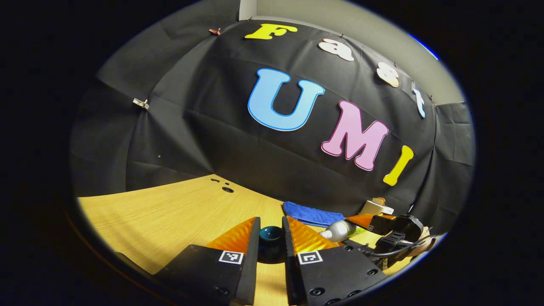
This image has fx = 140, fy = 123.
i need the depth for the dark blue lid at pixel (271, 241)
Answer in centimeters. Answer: Its depth is about 9.9 centimeters.
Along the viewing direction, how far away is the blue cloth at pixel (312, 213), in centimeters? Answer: It's roughly 53.6 centimeters from the lens.
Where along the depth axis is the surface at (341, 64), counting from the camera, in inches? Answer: That's 23.6 inches.
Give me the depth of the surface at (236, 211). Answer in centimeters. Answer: Roughly 40.2 centimeters.
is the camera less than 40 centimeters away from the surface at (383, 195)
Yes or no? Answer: no
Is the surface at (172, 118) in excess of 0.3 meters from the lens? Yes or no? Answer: yes
